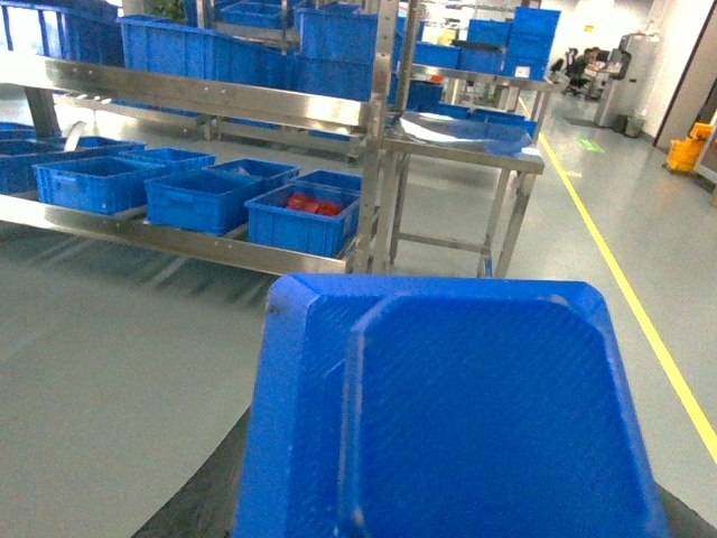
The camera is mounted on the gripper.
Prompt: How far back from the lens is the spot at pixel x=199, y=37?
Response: ~1.41 m.

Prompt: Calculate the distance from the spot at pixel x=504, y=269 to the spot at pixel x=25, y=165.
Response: ~1.93 m.

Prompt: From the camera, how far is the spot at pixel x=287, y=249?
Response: ~1.65 m.

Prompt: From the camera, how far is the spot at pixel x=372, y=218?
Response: ~1.64 m.

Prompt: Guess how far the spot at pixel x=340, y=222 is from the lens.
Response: ~1.61 m.

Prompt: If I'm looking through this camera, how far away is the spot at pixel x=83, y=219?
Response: ~1.74 m.

